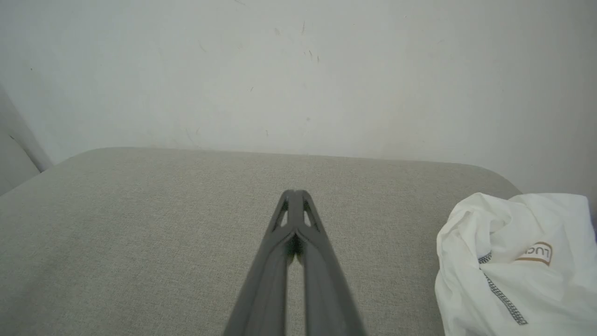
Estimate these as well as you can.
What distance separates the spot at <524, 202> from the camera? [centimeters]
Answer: Maybe 25.3cm.
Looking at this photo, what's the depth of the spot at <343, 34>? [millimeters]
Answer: Somewhere near 521mm.
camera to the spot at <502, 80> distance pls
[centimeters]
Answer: That's 51.5cm.
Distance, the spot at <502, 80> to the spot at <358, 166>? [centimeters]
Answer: About 40.8cm apart.
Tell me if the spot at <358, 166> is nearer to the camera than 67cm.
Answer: Yes
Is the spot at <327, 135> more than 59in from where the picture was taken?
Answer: No
